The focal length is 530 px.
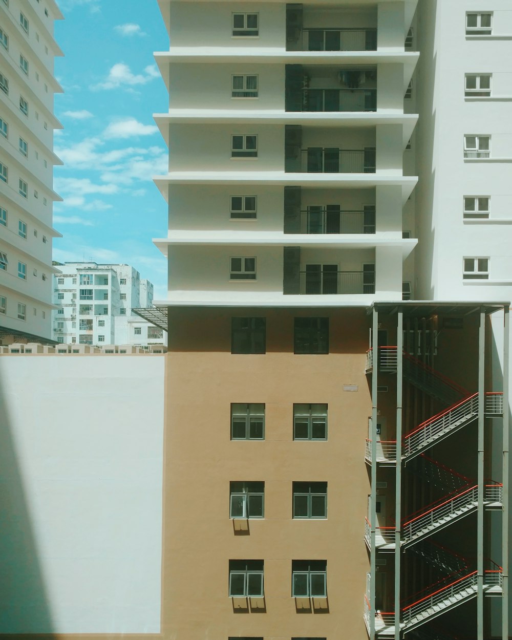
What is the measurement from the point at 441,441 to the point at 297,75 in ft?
54.9

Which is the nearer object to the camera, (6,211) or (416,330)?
(416,330)

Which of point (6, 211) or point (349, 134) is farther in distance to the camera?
point (6, 211)

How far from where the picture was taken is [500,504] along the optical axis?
2031 cm

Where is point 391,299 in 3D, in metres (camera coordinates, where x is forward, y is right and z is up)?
(22.81, 5.79, 0.89)

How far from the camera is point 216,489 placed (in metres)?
22.5

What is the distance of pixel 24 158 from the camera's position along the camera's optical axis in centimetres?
3850

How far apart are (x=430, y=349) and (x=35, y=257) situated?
3070 centimetres

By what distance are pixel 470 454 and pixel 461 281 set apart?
7.36 m

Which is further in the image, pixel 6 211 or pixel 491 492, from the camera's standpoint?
pixel 6 211

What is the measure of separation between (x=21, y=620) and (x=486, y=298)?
80.4 ft

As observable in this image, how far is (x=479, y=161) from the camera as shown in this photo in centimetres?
2358

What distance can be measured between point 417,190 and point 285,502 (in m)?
16.4

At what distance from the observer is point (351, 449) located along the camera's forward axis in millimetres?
22469

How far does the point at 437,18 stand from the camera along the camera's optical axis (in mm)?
24078

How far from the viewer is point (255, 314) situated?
75.5ft

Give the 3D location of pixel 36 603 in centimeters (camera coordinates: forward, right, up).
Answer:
(2292, -943, -1218)

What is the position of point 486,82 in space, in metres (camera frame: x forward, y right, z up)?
(23.86, 10.32, 10.62)

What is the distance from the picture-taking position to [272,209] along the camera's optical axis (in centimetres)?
2338

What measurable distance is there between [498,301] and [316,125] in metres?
10.9

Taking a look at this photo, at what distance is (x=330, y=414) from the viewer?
22500 mm
